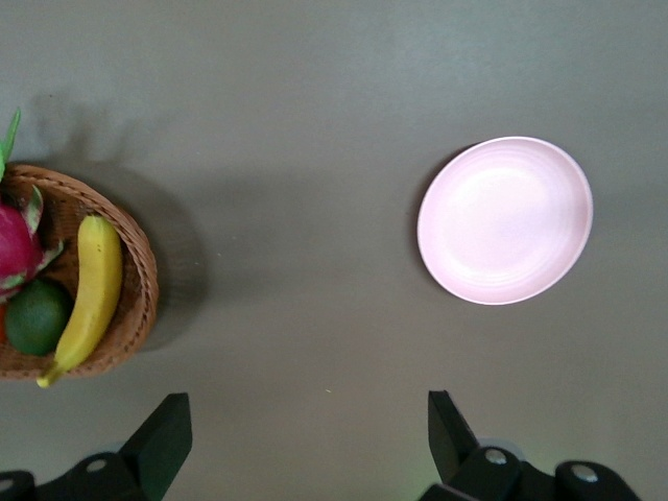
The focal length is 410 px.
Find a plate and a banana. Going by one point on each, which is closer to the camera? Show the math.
Plate: pixel (506, 213), depth: about 47.2 cm
Banana: pixel (100, 260), depth: about 42.6 cm
Comparison: 42.6 < 47.2
Closer to the camera: banana
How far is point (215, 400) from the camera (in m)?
0.56
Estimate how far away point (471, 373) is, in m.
0.55
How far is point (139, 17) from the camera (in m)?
0.41
